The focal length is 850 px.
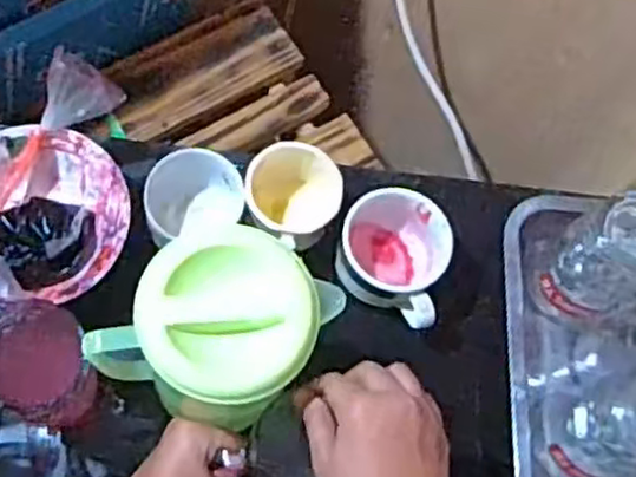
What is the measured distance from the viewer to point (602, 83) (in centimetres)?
92.6

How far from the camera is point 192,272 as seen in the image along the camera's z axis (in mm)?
512

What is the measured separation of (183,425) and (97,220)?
0.692 ft

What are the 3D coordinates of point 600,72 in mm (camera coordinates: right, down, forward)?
(287, -172, 922)

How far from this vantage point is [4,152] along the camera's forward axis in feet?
2.255

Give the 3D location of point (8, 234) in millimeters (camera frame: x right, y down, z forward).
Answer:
(-252, -4, 663)

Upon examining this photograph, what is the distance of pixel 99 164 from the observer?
68.7 centimetres

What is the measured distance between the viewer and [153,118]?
89.8cm

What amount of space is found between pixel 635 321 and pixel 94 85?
1.502 feet

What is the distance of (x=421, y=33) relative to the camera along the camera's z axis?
102.3 centimetres

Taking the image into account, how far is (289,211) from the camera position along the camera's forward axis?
722 mm

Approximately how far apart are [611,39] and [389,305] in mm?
398

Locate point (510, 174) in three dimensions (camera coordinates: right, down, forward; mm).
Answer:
(232, -79, 1083)

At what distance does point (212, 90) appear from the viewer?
921mm

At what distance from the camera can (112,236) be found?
0.674 m
